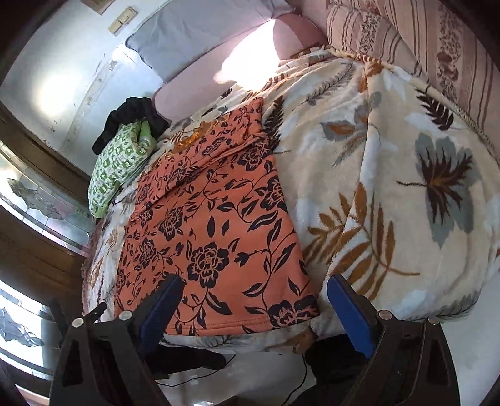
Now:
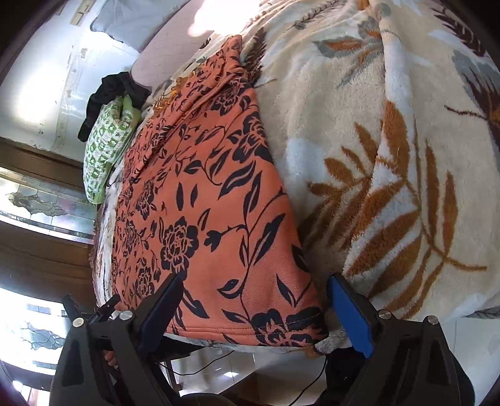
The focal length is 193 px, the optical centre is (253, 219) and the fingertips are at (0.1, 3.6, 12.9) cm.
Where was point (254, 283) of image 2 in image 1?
[272, 285]
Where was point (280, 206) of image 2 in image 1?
[293, 239]
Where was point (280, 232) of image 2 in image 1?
[292, 253]
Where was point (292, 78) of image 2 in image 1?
[303, 154]
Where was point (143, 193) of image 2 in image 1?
[169, 218]
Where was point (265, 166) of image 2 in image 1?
[284, 215]
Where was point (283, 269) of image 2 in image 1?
[293, 274]
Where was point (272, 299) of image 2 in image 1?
[284, 293]
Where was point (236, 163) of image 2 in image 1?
[263, 210]
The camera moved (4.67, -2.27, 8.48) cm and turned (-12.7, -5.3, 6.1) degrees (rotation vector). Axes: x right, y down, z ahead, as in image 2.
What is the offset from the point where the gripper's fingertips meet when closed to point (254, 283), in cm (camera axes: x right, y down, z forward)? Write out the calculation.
Match in image 1: (272, 285)
Lens distortion: small
Corrected for the turn = (272, 285) rotated by (12.7, 5.3, -6.1) degrees = (293, 237)
Shift in y = 237 - 283 = -46 px
Pixels from centre = 237 - 219 = 18 px
Depth = (focal length * move down - pixels from centre * move ahead) / shift = (193 * (-2.27) - 18 * 8.48) / (-46) = (-438.11 - 152.64) / (-46) = -590.75 / (-46) = 12.8 cm
Right of the camera ≈ 0.1 cm
Down from the camera ≈ 4.4 cm
From the fingertips = (right, down, depth) - fingertips = (0.1, 4.4, 12.8) - (0.1, 3.6, 12.9) = (0.0, 0.8, -0.1) cm
Between the fingers? yes
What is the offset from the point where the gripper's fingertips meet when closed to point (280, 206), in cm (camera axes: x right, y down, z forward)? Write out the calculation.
Match in image 1: (293, 239)
Lens distortion: small
Corrected for the turn = (293, 239) rotated by (12.7, 5.3, -6.1) degrees = (312, 191)
Shift in x = 312 - 280 = 32 px
Pixels from centre = 312 - 253 = 59 px
Depth = (focal length * move right - pixels from centre * move ahead) / shift = (193 * 4.67 - 59 * 8.48) / 32 = (901.31 - 500.32) / 32 = 400.99 / 32 = 12.5 cm
Right of the camera = (x - centre x) * depth / focal length = (280 - 253) * 12.5 / 193 = 1.7 cm
Down from the camera = (y - centre y) * depth / focal length = (206 - 219) * 12.5 / 193 = -0.8 cm
From the fingertips = (right, down, depth) - fingertips = (1.7, -0.8, 12.5) - (0.1, 3.6, 12.9) = (1.6, -4.4, -0.4) cm
Between the fingers? no
